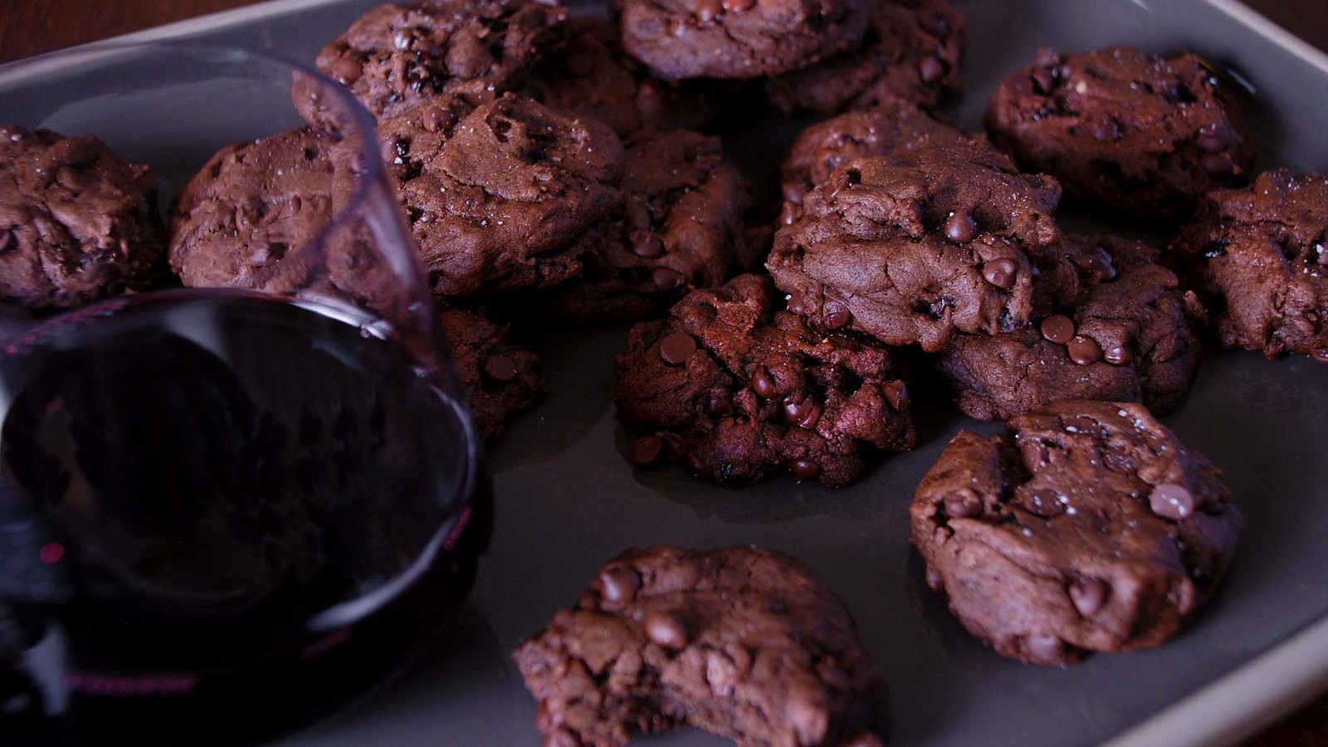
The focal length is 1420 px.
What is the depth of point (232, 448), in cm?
26.8
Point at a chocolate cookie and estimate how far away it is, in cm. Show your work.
Position in the image: (1075, 532)
Edge pixels: (913, 537), (1239, 526)
Size in the image = sqrt((1239 - 913)^2 + (537 - 526)^2) = 326 px
True size: about 6.5 cm
Distance from the camera = focal length * true size / size in the image = 1420 * 6.5 / 326 = 28.3 cm
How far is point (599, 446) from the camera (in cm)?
33.2
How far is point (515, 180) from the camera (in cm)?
31.8
